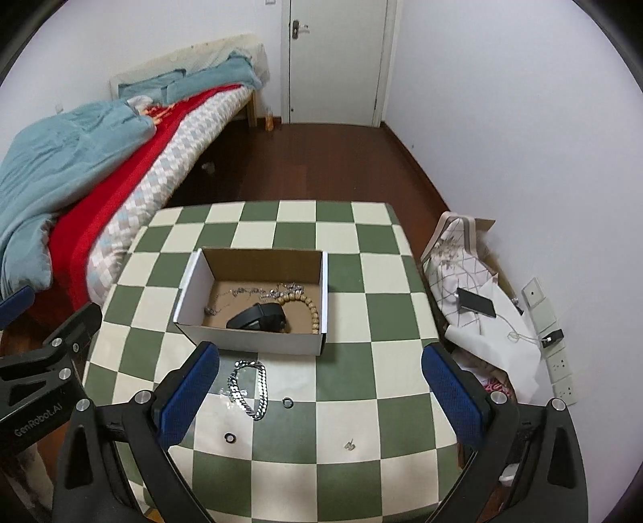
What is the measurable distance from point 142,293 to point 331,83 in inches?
87.41

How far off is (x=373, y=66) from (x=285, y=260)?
7.304 ft

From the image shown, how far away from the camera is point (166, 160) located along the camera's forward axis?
25.08 inches

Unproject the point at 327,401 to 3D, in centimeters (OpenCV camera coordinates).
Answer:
(0.9, 15.7, 27.6)

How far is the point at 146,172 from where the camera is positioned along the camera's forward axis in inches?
22.54

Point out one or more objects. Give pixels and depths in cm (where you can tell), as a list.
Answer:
- checkered tabletop [346,374]: 29.8 cm
- silver chain bracelet [249,388]
- box [249,342]: 28.2 cm

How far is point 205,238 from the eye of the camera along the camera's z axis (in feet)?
1.429

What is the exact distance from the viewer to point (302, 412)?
0.266m

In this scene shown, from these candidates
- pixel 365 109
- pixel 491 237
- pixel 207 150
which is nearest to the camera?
pixel 491 237

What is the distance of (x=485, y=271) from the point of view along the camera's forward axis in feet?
2.473

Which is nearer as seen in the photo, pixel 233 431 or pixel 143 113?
pixel 233 431

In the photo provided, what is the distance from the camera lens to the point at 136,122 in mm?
610

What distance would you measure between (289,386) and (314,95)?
7.572 ft

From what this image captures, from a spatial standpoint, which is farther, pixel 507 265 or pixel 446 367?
pixel 507 265

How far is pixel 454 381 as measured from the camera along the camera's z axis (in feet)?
0.250

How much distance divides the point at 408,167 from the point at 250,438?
1789 mm

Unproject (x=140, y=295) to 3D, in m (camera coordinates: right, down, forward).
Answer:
(-0.314, 0.039, 0.349)

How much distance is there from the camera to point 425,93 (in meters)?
1.168
